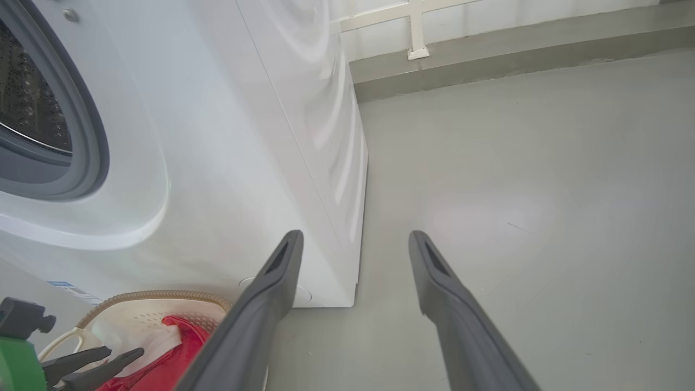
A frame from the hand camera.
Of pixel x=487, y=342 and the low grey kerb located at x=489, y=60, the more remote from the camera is the low grey kerb located at x=489, y=60.
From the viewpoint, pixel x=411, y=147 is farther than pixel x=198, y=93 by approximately 21in.
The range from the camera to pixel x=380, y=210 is 23in.
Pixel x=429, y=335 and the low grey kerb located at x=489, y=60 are 34in apart.
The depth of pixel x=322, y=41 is 15in.
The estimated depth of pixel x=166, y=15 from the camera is 6in.
